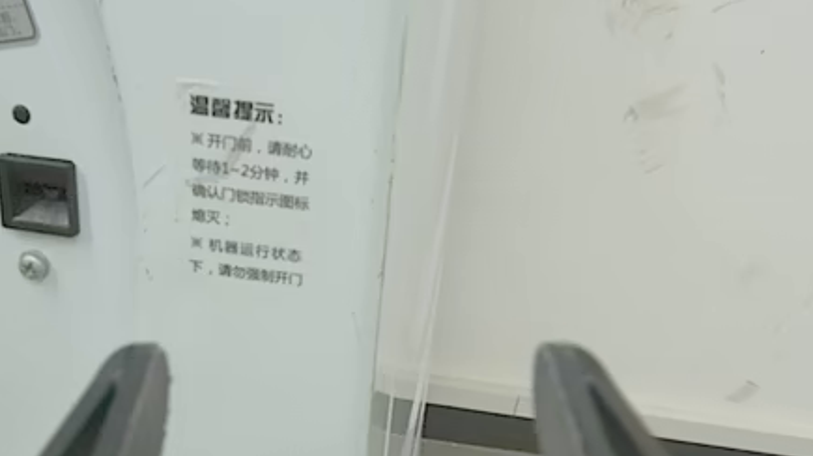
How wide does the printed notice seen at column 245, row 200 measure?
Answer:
32 millimetres
